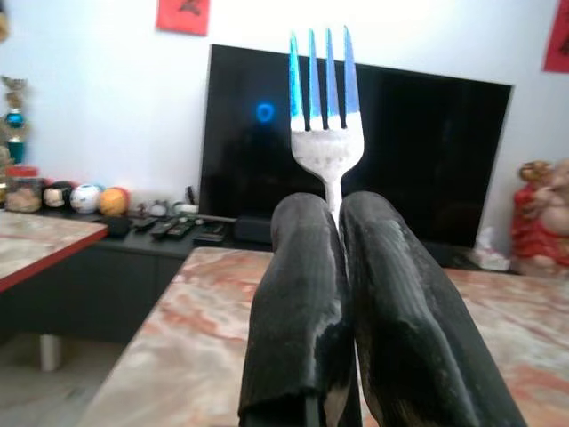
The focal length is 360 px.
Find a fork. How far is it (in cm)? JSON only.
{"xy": [329, 151], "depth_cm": 11.8}
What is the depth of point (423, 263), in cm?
6.6
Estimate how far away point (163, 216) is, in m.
1.42
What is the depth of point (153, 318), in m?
0.44
